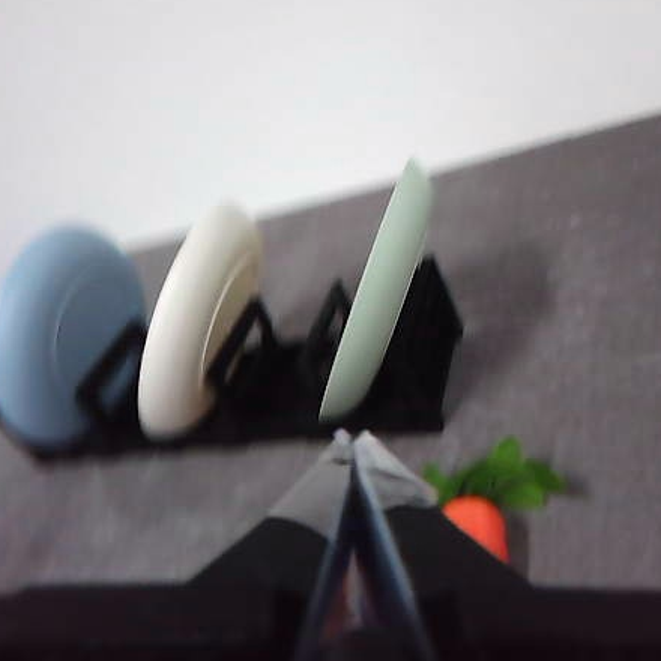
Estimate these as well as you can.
Input: wrist cam says up or down from the gripper axis for the carrot at [478, 517]? Return JSON.
Output: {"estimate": "down"}
Input: what's the side-to-side gap from the fingers to the carrot at [478, 517]
Measure in centimetres. Return JSON. Use signs: + is right.
Output: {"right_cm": 6.7}
Input: remaining fingertip advance to the carrot at [478, 517] (centimetres)? Return JSON.
Output: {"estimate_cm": 18.8}
